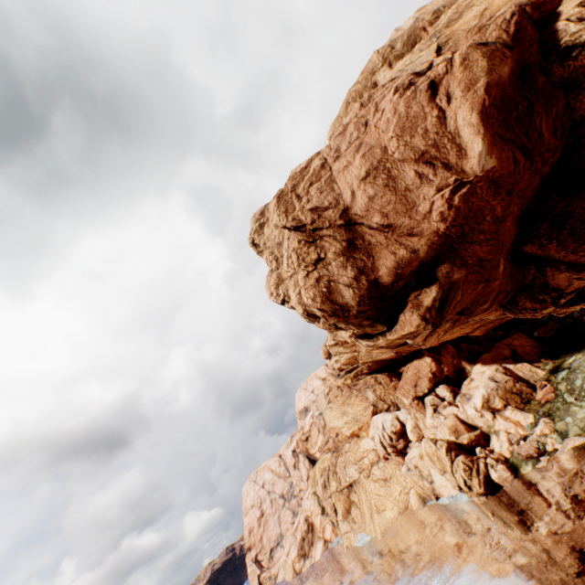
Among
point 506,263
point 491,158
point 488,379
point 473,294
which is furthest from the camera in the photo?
point 488,379

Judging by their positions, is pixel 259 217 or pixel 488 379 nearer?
pixel 259 217

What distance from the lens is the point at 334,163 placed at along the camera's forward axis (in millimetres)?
20484

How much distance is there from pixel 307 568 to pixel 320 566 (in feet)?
31.3

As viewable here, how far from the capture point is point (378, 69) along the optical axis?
29.1 metres

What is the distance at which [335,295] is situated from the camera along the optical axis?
21047 millimetres

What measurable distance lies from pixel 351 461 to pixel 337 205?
66310 millimetres

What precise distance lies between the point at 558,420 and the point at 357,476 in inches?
1672

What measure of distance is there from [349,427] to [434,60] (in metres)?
70.2

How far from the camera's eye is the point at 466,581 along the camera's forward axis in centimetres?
2755

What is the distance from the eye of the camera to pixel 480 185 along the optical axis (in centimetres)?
1530

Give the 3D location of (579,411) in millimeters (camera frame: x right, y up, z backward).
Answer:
(32881, -13687, -33562)

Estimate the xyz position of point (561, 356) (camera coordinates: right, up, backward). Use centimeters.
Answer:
(3831, -904, -4162)

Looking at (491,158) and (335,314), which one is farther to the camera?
(335,314)

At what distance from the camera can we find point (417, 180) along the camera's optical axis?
16.4m

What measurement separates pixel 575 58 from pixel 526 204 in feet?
25.2

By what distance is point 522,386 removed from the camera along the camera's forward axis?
4084cm

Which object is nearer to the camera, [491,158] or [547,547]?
[491,158]

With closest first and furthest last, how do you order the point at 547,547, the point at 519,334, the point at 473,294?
the point at 473,294 → the point at 547,547 → the point at 519,334

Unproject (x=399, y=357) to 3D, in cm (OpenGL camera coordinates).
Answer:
(2218, -1350, -6041)

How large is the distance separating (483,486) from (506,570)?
10858 millimetres

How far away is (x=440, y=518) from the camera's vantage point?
133ft

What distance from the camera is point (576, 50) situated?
591 inches
